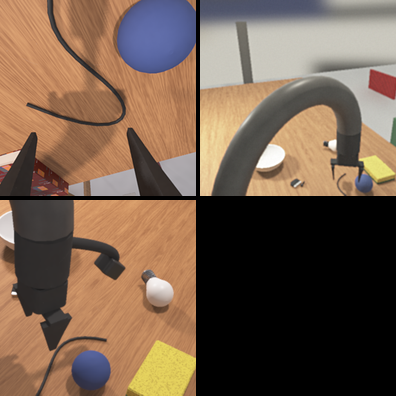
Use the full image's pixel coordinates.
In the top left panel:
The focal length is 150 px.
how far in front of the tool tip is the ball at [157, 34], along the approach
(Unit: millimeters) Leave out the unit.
24

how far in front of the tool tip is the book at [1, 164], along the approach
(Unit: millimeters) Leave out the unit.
62

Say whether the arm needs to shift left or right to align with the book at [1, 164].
left

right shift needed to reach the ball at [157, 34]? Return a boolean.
true

